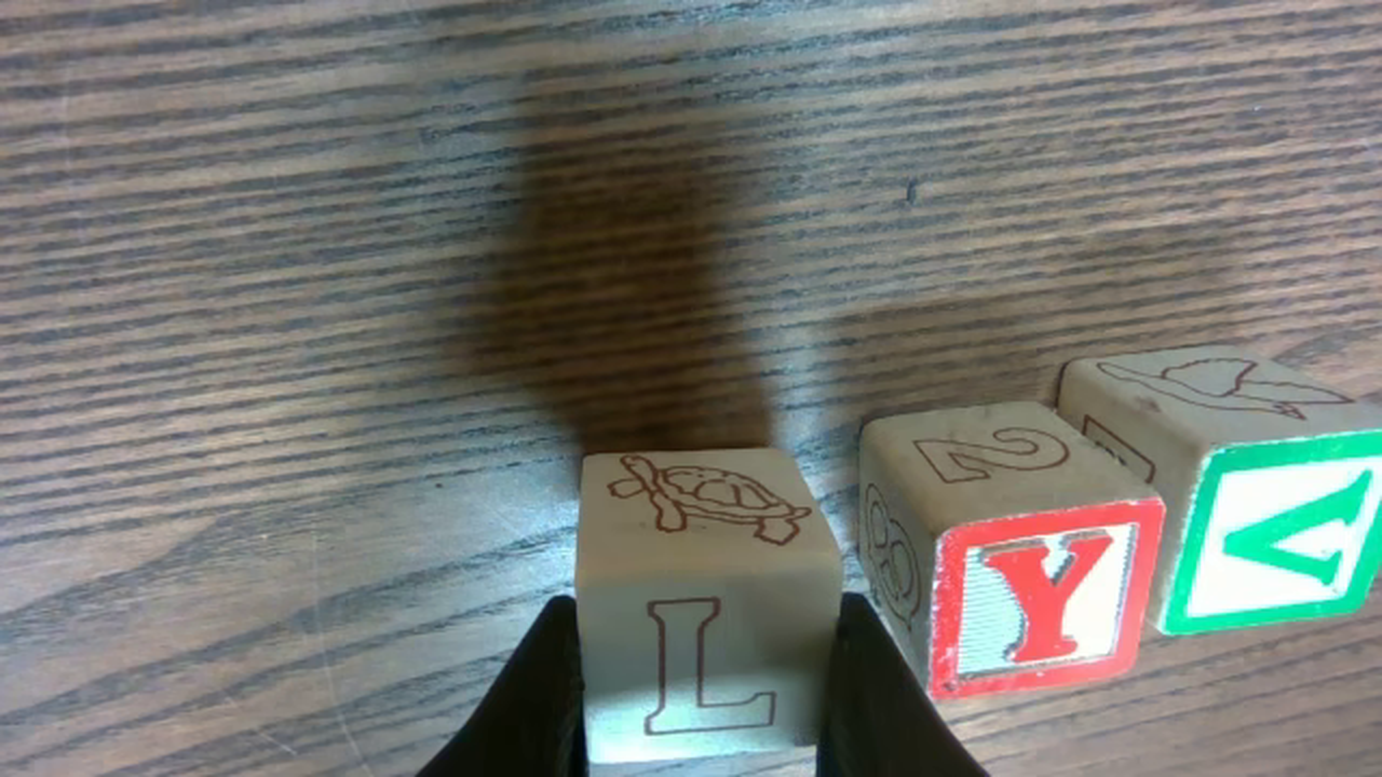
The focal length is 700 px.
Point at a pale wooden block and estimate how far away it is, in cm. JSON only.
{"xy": [1255, 445], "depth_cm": 8.5}
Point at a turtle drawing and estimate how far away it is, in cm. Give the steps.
Position in the image: (694, 493)
Endpoints: (609, 486), (799, 519)
Size in the image = sqrt((799 - 609)^2 + (519 - 486)^2) = 193 px
Physical size: about 2.6 cm
Distance = focal length * physical size / size in the image = 700 * 2.6 / 193 = 9.4 cm
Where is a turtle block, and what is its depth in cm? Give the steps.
Position in the image: (707, 551)
Endpoints: (577, 609), (838, 600)
Size in the image = sqrt((838 - 577)^2 + (609 - 600)^2) = 261 px
Physical size: about 3.0 cm
Distance = focal length * physical size / size in the image = 700 * 3.0 / 261 = 8.0 cm
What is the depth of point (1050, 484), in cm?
9.1
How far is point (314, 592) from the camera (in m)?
0.116
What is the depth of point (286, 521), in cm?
11.1
